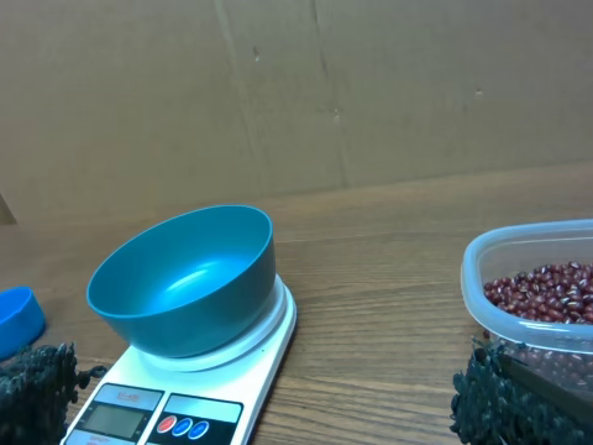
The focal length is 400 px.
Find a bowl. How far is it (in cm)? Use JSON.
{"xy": [180, 286], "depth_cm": 41.8}
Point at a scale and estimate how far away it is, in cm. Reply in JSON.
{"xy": [164, 401], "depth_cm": 31.5}
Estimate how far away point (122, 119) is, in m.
0.72
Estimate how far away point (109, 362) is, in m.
0.41
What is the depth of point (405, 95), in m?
0.56
